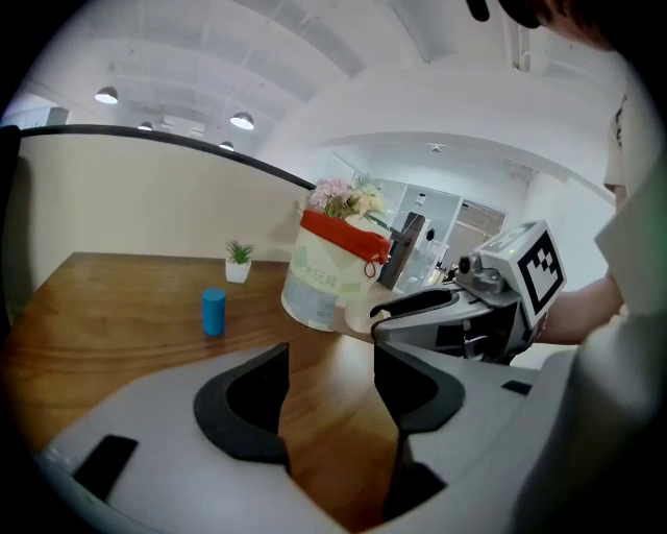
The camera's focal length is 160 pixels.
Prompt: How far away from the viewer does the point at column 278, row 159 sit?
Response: Depth: 349.8 centimetres.

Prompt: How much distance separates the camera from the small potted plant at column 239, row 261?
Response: That's 30.9 centimetres.

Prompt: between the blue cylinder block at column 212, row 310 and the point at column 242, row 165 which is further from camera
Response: I think the point at column 242, row 165.

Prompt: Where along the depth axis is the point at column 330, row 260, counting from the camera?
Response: Somewhere near 24.1 centimetres.

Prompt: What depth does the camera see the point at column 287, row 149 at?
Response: Looks like 320.9 centimetres.

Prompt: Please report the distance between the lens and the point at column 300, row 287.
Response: Around 26.9 centimetres.

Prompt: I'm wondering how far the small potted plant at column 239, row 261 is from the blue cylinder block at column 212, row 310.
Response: approx 16.4 centimetres

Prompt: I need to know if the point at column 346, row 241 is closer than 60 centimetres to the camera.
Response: Yes.

